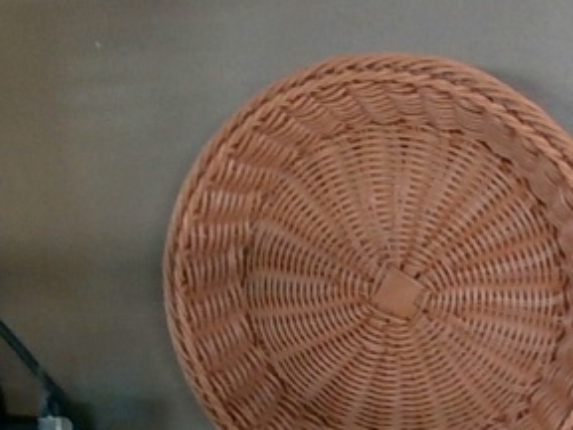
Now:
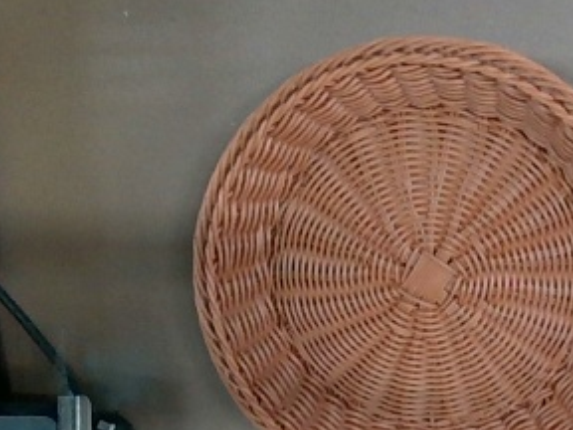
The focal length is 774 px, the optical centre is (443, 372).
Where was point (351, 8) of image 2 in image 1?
[311, 28]
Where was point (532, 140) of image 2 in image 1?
[495, 151]
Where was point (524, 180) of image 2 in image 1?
[488, 192]
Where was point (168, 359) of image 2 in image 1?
[152, 379]
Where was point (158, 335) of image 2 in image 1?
[142, 356]
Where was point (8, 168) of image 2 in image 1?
out of view
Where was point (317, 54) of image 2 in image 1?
[281, 75]
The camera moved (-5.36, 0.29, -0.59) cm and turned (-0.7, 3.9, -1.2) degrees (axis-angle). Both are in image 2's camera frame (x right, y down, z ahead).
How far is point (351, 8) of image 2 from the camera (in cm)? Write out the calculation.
In image 1: (311, 28)
Lens distortion: small
With the camera's turn undone = (311, 28) rotated by (0.7, -3.9, 1.2) degrees = (263, 8)
Disparity in x = 263 - 351 = -88 px
Pixels from centre = 263 - 443 = -180 px
Depth = (focal length * move right - pixels from centre * move ahead) / disparity = (774 * (-5.36) - (-180) * (-0.59)) / (-88) = (-4148.64 - 106.2) / (-88) = -4254.84 / (-88) = 48.4 cm
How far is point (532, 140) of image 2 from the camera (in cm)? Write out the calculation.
In image 1: (495, 151)
Lens distortion: small
With the camera's turn undone = (495, 151) rotated by (0.7, -3.9, 1.2) degrees = (447, 142)
Disparity in x = 447 - 532 = -85 px
Pixels from centre = 447 - 443 = 4 px
Depth = (focal length * move right - pixels from centre * move ahead) / disparity = (774 * (-5.36) - 4 * (-0.59)) / (-85) = (-4148.64 - (-2.36)) / (-85) = -4146.28 / (-85) = 48.8 cm
